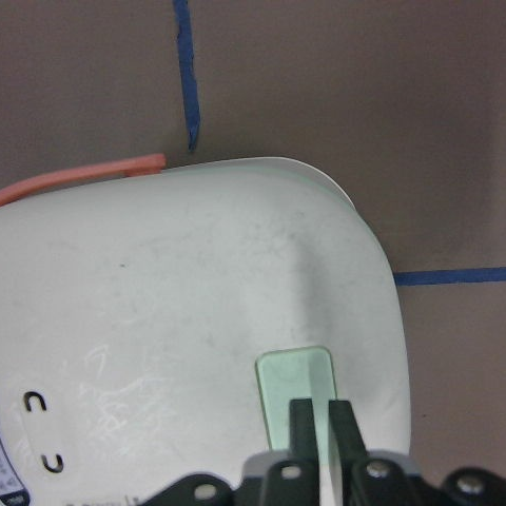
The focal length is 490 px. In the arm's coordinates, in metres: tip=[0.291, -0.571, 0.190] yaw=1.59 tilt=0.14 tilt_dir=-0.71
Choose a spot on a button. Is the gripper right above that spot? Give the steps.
Button: pixel (296, 380)
Where the gripper would land: (324, 282)
Gap right in the image ≈ -0.008 m
Gap up in the image ≈ 0.015 m, ignoring height (the point only appears below the landing spot because of the viewpoint)
Image right, in the arm's axes = (cos(yaw), sin(yaw)) = (cos(1.59), sin(1.59)) = (-0.019, 1.000)
Image up, in the arm's axes = (-sin(yaw), cos(yaw)) = (-1.000, -0.019)
Move = gap right × image right + gap up × image up = -0.008 × (-0.019, 1.000) + 0.015 × (-1.000, -0.019) = (-0.015, -0.008) m
Target = tip + move = (0.291, -0.571) + (-0.015, -0.008) = (0.276, -0.579) m
Length of the move = √((-0.015)² + (-0.008)²) = 0.017 m
Lined up (within 0.02 m)? 0.017 < 0.02, so yes
